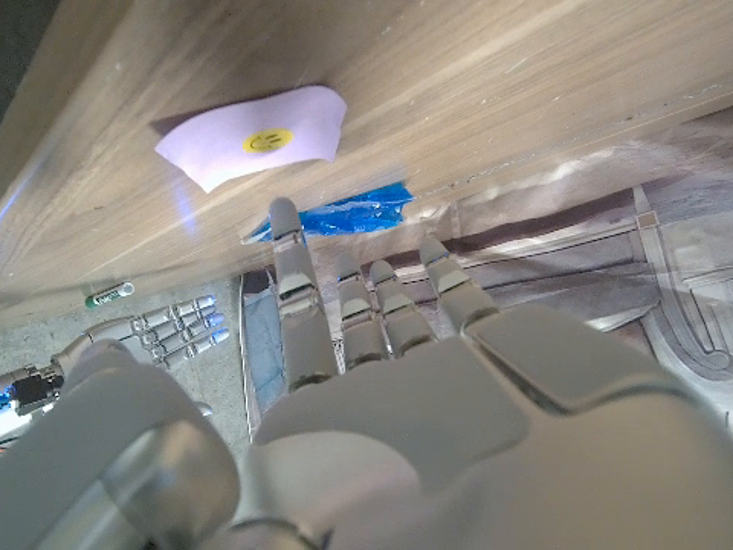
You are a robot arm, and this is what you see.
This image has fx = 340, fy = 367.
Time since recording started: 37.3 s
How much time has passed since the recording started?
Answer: 37.3 seconds have passed since the recording started.
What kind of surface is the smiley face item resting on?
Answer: It is resting on a light brown wooden surface.
Check: the spot at pixel (529, 274) nearer than 50cm to camera? Write 1 for yes and 0 for no.
Answer: 0
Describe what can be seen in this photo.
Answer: A metallic robot hand reaches forward over a wooden surface, with a second robot hand visible at the left. On the surface are a pale pink piece with a yellow smiley face, a crinkled shiny blue item and a marker-like object with a green end. Greyish patterned material and a grey floor can be seen beyond the edge.
Of the two, the spot at pixel (669, 93) and the spot at pixel (632, 315), which is closest to the camera?
Answer: The nearer one is the spot at pixel (669, 93).
Which is farther from the spot the photo was taken from, the spot at pixel (319, 171) or the sticker at (258, 139)?
Answer: I think the spot at pixel (319, 171).
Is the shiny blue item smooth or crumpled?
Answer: Crumpled
